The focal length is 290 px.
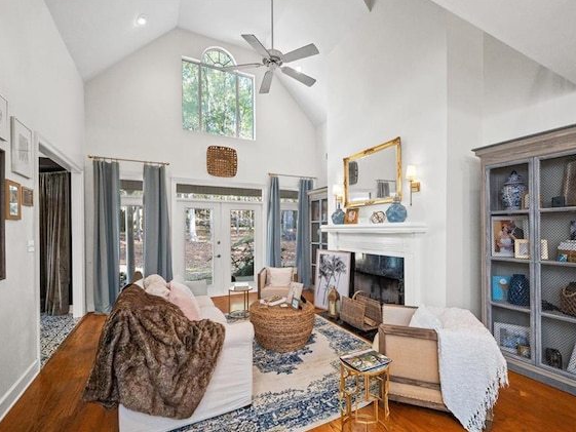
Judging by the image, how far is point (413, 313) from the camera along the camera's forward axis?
2.48 metres

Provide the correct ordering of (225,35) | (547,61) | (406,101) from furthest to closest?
(225,35)
(406,101)
(547,61)

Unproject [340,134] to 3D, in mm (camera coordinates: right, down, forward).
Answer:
(854, -1322, 4657)

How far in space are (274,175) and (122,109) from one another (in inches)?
113

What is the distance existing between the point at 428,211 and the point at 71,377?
3886 mm

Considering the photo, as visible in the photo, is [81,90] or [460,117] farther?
[81,90]

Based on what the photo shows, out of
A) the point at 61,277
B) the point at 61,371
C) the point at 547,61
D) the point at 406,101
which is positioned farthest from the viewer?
the point at 61,277

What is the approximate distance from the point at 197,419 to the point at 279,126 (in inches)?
207

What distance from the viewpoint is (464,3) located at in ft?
5.80

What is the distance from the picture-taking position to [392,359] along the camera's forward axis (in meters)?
2.10

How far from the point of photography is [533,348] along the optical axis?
252 centimetres

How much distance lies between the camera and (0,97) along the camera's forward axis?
2.03 meters

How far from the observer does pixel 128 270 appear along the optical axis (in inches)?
189

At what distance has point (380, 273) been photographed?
151 inches

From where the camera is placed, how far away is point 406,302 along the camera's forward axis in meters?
3.34

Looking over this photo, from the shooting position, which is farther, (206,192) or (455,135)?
(206,192)

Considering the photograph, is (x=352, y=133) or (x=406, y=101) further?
(x=352, y=133)

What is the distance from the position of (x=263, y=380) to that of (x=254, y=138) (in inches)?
178

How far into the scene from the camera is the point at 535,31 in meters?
1.91

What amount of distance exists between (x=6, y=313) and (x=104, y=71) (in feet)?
13.4

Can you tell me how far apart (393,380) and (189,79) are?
18.4ft

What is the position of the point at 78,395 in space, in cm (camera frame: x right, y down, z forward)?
(-169, 145, 232)

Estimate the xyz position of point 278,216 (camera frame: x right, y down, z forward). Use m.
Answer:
(-0.19, 0.00, 5.83)
